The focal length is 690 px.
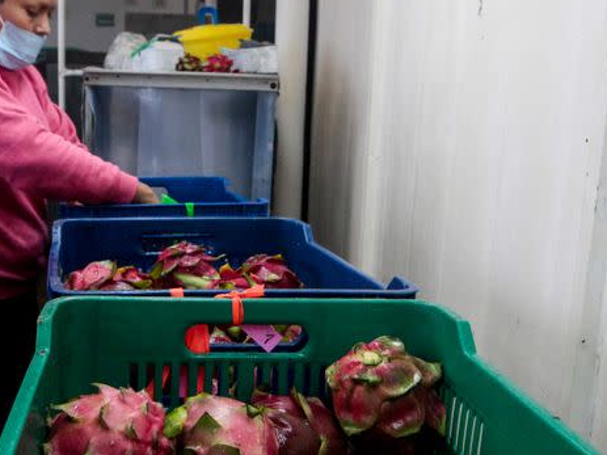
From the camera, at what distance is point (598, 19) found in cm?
89

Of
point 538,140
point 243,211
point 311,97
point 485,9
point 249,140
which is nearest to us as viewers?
point 538,140

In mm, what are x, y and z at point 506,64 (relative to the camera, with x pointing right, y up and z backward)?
(341, 274, -1156)

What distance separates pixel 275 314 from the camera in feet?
2.84

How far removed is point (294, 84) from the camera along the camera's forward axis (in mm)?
2694

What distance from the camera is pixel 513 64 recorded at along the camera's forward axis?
1.13 m

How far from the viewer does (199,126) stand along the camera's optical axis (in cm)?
241

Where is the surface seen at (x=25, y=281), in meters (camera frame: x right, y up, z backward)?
(-0.65, -0.13, -1.60)

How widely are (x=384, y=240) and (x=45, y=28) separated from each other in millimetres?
1037

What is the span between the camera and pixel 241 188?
2.51m

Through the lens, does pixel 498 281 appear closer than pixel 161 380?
No

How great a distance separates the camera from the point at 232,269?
4.49ft

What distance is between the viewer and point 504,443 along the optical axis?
0.68m

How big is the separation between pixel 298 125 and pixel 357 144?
509 mm

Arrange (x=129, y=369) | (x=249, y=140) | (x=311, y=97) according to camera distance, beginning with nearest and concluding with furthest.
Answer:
(x=129, y=369), (x=249, y=140), (x=311, y=97)

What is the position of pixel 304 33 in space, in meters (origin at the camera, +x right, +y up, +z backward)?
(0.00, 0.78, -2.73)

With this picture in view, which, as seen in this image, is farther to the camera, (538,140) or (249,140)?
(249,140)

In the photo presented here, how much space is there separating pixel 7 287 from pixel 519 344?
112 cm

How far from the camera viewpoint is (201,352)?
2.87 feet

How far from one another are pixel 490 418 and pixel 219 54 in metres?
2.01

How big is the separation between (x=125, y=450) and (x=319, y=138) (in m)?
2.40

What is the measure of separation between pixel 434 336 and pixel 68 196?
3.00 ft

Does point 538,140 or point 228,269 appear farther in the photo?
point 228,269
